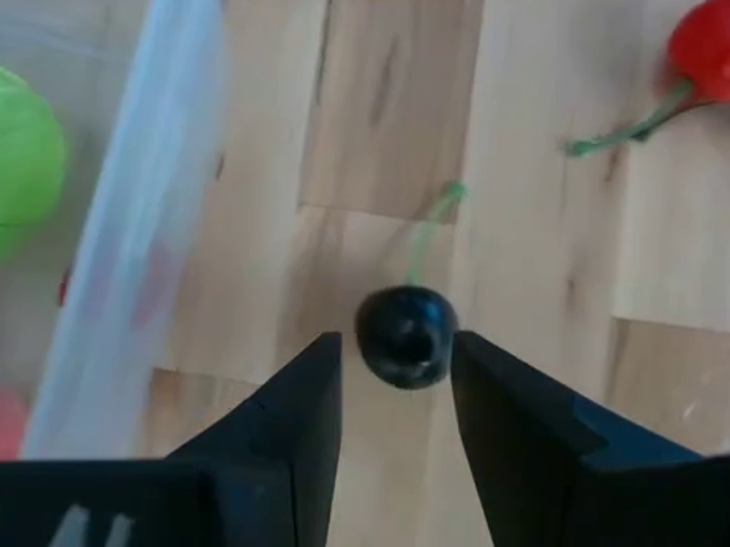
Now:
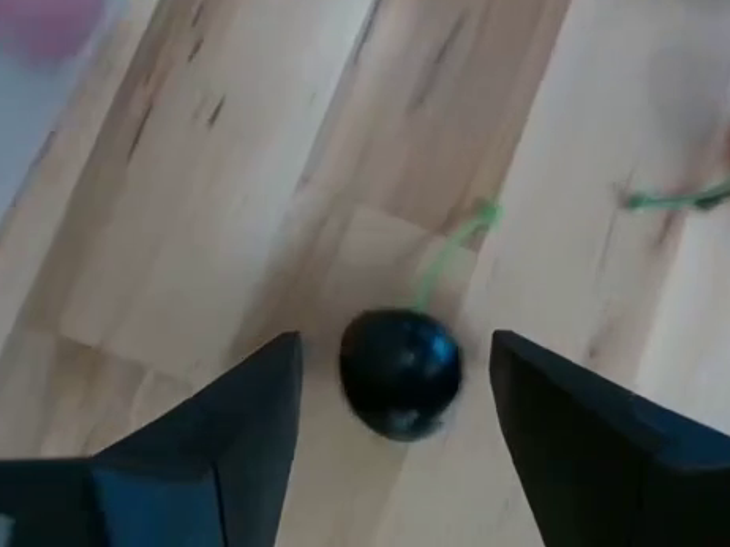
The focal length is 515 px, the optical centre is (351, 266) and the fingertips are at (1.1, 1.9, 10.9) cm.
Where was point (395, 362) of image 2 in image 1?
[399, 329]
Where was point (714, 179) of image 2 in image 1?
[647, 110]
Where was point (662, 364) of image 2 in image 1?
[634, 280]
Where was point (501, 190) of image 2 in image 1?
[463, 169]
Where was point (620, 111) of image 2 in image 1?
[549, 74]
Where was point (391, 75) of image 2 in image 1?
[349, 101]
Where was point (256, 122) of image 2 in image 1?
[252, 167]
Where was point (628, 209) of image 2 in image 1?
[575, 156]
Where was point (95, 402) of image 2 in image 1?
[183, 410]
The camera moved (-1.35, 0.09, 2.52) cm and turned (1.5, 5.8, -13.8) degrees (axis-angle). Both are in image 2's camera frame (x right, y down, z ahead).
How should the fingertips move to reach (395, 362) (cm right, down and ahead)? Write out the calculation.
Match in image 1: (399, 329)
Lens distortion: small
Without the rotation = (399, 329) rotated by (-1.5, -5.8, 13.8) degrees = (329, 346)
Shift in x = 329 - 395 = -66 px
Pixels from centre = 329 - 351 = -22 px
Depth = (focal length * move right - pixels from centre * move ahead) / shift = (515 * (-1.35) - (-22) * 2.52) / (-66) = (-695.25 - (-55.44)) / (-66) = -639.81 / (-66) = 9.7 cm
Right of the camera = (x - centre x) * depth / focal length = (395 - 351) * 9.7 / 515 = 0.8 cm
Down from the camera = (y - centre y) * depth / focal length = (362 - 266) * 9.7 / 515 = 1.8 cm
From the fingertips = (right, down, depth) - fingertips = (0.8, 1.8, 9.7) - (1.1, 1.9, 10.9) = (-0.3, -0.1, -1.2) cm
Would closing now pinch that exact spot? yes
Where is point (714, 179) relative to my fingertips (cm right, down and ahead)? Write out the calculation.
Match in image 1: (647, 110)
Lens distortion: small
Without the rotation = (647, 110) rotated by (-1.5, -5.8, 13.8) degrees = (605, 197)
Shift in x = 605 - 714 = -109 px
Pixels from centre = 605 - 351 = 254 px
Depth = (focal length * move right - pixels from centre * move ahead) / shift = (515 * (-1.35) - 254 * 2.52) / (-109) = (-695.25 - 640.08) / (-109) = -1335.33 / (-109) = 12.3 cm
Right of the camera = (x - centre x) * depth / focal length = (714 - 351) * 12.3 / 515 = 8.7 cm
Down from the camera = (y - centre y) * depth / focal length = (179 - 266) * 12.3 / 515 = -2.1 cm
From the fingertips = (right, down, depth) - fingertips = (8.7, -2.1, 12.3) - (1.1, 1.9, 10.9) = (7.6, -4.0, 1.4) cm
Would closing now pinch that exact spot? no
